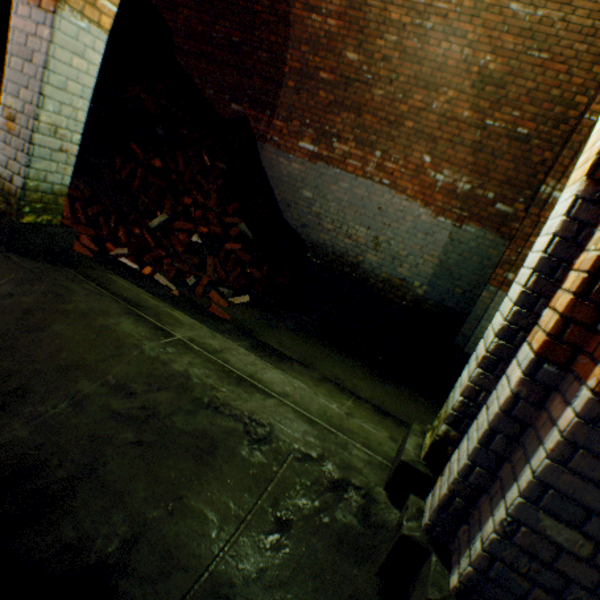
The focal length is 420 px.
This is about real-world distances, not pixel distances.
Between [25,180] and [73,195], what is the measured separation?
2.47 m

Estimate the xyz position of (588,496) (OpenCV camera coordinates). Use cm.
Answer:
(103, 71, 153)

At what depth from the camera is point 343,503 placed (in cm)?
227

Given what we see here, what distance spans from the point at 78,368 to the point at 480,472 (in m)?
2.38

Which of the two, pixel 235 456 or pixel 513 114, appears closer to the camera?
pixel 235 456

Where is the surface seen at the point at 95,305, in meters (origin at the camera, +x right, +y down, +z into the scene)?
(-1.56, 0.05, 3.14)

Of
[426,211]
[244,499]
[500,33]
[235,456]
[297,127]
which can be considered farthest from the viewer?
[297,127]

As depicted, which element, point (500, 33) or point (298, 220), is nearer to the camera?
point (500, 33)

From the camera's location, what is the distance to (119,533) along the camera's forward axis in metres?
1.84

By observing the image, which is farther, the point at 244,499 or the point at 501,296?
the point at 501,296

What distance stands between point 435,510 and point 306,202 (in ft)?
21.0

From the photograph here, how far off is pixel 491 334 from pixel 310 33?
21.1ft

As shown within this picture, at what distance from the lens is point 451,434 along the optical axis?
2.35 m

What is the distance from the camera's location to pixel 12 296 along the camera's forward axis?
9.82 ft

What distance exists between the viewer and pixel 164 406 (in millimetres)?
2531

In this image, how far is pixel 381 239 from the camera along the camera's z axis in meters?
7.35

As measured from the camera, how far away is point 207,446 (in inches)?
94.0

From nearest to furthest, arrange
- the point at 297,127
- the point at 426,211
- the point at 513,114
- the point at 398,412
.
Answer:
the point at 398,412, the point at 513,114, the point at 426,211, the point at 297,127

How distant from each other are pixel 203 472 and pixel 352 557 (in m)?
0.89

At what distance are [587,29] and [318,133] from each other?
380cm

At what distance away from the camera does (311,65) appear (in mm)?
7226

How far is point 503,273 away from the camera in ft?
20.9

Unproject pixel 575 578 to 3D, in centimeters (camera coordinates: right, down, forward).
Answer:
(102, 104, 156)
